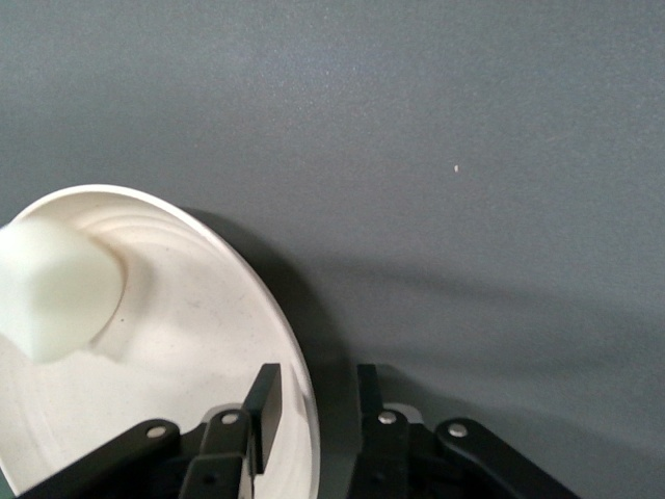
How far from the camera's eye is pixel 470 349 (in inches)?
5.95

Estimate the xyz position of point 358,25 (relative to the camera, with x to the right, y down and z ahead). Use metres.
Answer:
(0.009, -0.084, 0.149)

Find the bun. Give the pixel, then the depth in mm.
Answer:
[53, 291], 157 mm

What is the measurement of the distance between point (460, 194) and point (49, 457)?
0.800 feet

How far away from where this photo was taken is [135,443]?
0.351 ft

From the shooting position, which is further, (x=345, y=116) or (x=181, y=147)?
(x=181, y=147)

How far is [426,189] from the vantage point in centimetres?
14.9

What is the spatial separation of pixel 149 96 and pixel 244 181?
0.208 feet

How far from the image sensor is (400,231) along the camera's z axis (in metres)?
0.154

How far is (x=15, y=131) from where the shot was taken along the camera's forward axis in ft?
0.707

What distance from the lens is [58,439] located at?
21.1 cm

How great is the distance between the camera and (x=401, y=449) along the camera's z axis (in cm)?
10.3

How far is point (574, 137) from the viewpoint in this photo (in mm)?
131

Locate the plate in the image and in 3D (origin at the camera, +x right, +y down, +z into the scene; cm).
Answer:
(209, 312), at (-5.5, 2.7, 17.6)

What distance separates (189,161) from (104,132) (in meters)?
0.052

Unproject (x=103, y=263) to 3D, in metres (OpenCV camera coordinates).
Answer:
(-0.102, 0.005, 0.175)

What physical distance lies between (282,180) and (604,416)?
148 mm

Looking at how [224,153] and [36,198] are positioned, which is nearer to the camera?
[224,153]

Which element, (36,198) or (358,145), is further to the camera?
(36,198)
